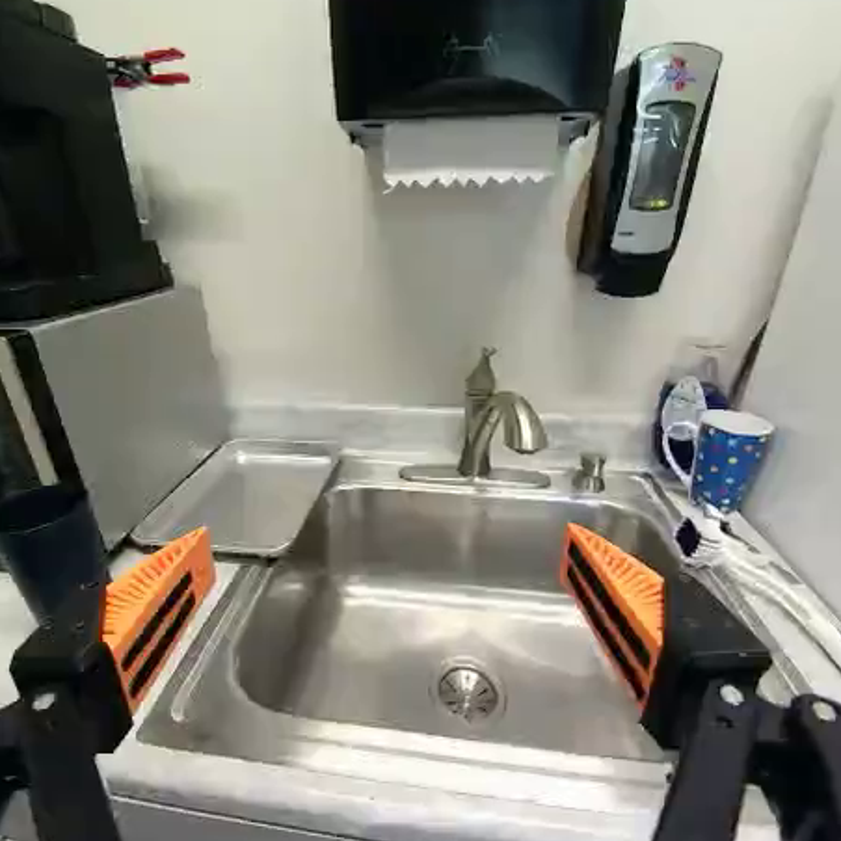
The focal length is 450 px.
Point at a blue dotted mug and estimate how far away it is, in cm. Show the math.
Position in the image: (732, 438)
Endpoints: (694, 502), (741, 412)
Size in pixels = sqrt((741 - 694)^2 + (502 - 412)^2) = 102 px
Actual size ≈ 15.2 cm
Distance from the camera = focal length * actual size / size in pixels = 450 * 15.2 / 102 = 67.1 cm
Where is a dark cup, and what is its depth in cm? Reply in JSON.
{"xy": [45, 538], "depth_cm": 41.4}
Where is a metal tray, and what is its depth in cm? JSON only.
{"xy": [257, 488], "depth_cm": 76.3}
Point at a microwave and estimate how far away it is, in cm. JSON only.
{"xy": [99, 400], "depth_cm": 54.6}
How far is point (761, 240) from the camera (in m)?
0.65
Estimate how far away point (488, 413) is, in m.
0.67
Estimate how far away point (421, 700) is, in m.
0.65
